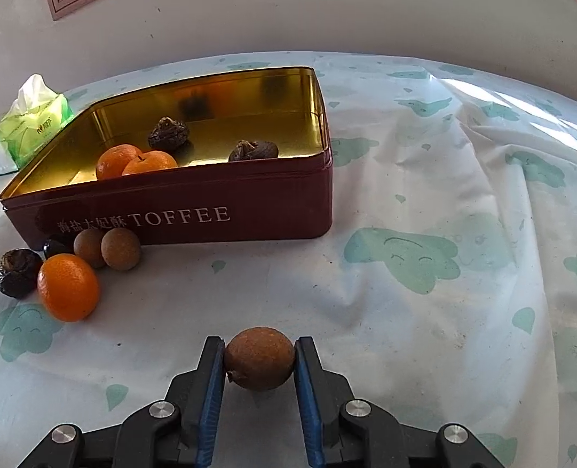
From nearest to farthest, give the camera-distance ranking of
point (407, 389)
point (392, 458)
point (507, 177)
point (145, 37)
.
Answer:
1. point (392, 458)
2. point (407, 389)
3. point (507, 177)
4. point (145, 37)

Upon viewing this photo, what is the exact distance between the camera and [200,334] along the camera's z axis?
0.467 feet

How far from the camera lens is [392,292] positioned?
15.2 centimetres

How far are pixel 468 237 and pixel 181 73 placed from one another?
51.6 centimetres

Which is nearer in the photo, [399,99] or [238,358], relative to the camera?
[238,358]

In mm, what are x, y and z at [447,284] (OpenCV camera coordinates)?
(82, 24, 153)

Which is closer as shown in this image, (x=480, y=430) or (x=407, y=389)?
(x=480, y=430)

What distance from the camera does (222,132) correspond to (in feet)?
0.969

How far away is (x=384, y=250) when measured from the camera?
0.565 ft

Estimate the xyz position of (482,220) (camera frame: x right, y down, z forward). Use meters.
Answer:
(0.122, -0.011, 0.181)

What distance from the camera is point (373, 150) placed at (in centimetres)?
24.5

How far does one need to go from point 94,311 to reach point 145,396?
0.065m

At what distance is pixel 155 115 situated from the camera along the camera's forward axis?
31.1 cm

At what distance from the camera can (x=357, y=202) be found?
7.99 inches

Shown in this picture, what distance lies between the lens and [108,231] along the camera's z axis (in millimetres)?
184

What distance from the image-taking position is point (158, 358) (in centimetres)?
13.3

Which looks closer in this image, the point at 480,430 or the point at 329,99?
the point at 480,430

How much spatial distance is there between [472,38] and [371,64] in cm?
27.4

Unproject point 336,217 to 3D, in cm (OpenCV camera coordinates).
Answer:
(2.9, -1.0, 19.4)

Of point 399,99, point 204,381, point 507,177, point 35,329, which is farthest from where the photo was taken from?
point 399,99

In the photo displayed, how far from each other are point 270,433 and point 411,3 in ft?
2.278

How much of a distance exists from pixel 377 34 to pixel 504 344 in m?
0.633
